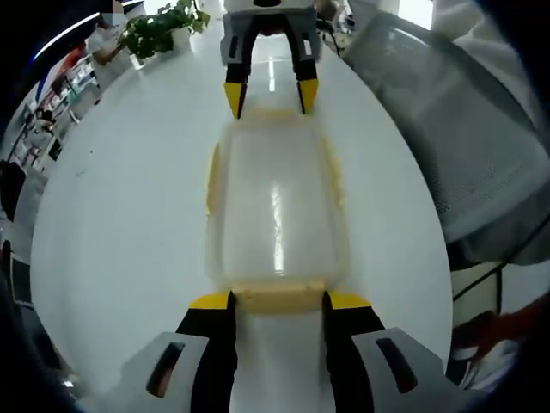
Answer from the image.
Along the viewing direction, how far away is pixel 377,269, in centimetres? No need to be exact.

13

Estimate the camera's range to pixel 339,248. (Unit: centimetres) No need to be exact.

14

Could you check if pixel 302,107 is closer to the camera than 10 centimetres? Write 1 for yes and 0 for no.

0

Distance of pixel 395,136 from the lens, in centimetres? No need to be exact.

19

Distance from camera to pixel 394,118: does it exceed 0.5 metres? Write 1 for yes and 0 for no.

0

